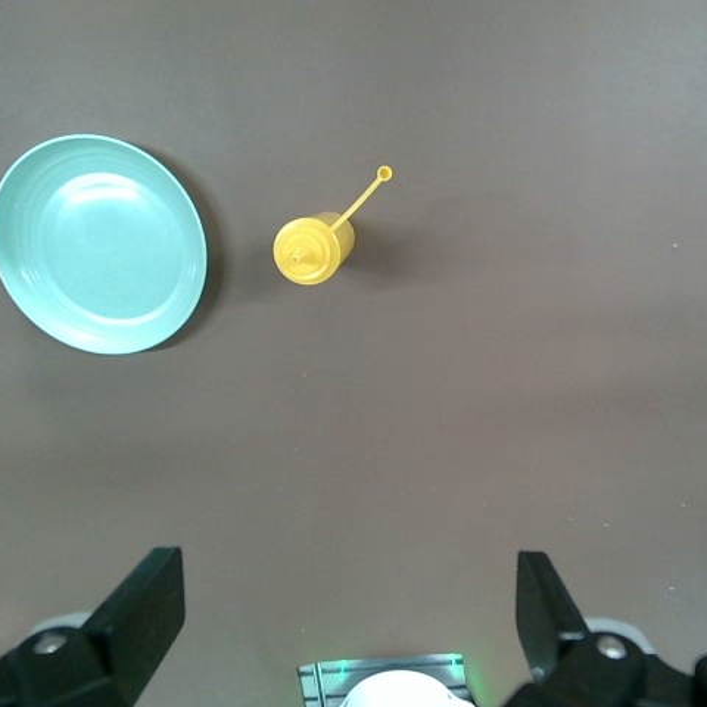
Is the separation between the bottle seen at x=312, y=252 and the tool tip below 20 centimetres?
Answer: No
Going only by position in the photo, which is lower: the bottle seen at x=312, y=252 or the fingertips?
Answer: The fingertips
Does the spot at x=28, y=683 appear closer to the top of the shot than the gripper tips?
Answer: No
